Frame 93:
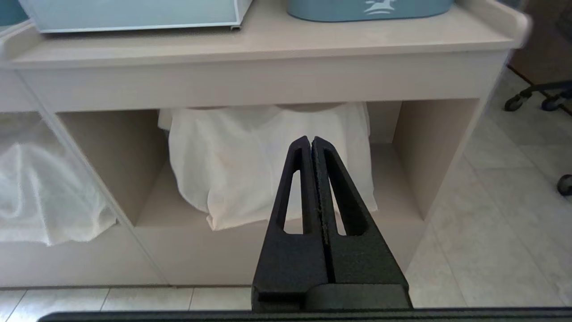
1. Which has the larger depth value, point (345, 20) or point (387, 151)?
Point (387, 151) is more distant.
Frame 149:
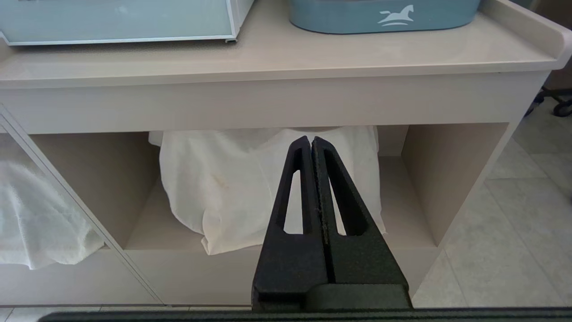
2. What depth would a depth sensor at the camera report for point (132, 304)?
Close to 98.0 centimeters.
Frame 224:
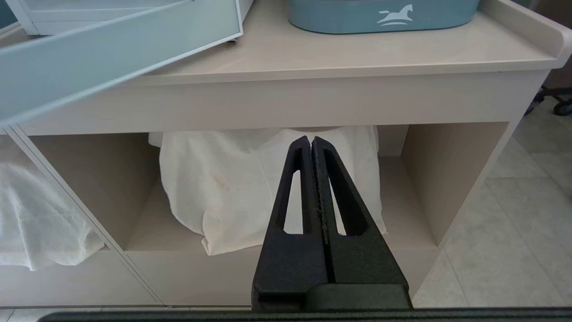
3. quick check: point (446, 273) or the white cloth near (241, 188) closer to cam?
The white cloth near (241, 188) is closer.
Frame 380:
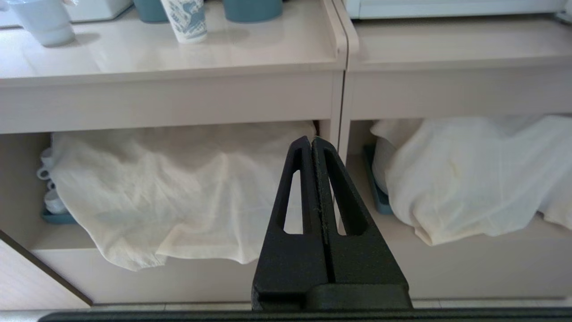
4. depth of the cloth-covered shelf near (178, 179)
That's 72.4 centimeters.
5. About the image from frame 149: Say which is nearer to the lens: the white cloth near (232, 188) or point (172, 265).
The white cloth near (232, 188), it seems.
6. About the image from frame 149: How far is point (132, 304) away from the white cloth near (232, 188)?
The distance is about 64.2 centimeters.
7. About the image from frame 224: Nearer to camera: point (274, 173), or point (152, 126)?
point (152, 126)
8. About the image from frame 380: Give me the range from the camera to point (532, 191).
Point (532, 191) sits about 71.1 centimeters away.
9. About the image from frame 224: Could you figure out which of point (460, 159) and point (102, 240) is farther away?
Point (102, 240) is the more distant one.
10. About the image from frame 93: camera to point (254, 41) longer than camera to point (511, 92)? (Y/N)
N
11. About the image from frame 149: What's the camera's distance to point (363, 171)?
68.3 centimeters.
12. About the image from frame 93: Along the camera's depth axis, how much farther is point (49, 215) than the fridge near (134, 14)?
Approximately 30.4 centimeters.
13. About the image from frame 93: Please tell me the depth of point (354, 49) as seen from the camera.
Estimated at 46.1 centimeters.
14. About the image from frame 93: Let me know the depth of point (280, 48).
I'd estimate 46.9 centimeters.
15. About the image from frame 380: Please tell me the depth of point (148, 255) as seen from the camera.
I'd estimate 77.3 centimeters.
